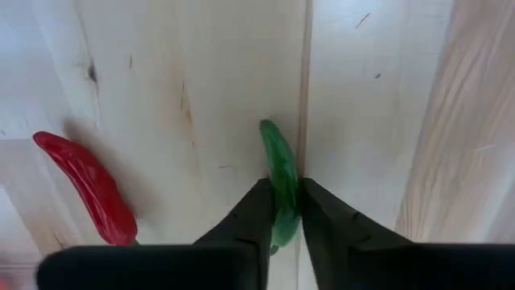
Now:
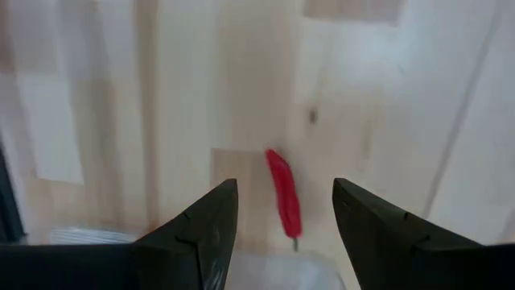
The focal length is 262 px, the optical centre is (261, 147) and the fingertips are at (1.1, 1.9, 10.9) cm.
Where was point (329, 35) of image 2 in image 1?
out of view
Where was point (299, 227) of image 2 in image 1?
[131, 224]
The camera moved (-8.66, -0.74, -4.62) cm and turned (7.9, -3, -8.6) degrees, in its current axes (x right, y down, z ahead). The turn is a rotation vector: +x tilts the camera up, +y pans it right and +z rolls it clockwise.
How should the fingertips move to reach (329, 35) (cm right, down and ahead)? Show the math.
In image 1: out of view, so can't triangulate
Depth by eye ≈ 12.9 cm
Right of the camera = (x − centre x) × depth / focal length = (329 − 261) × 12.9 / 262 = 3.3 cm
Down from the camera = (y − centre y) × depth / focal length = (35 − 147) × 12.9 / 262 = -5.5 cm
From the fingertips = (right, down, depth) − fingertips = (3.3, -5.5, 12.9) − (1.1, 1.9, 10.9) = (2.2, -7.4, 2.0) cm
Between the fingers? no
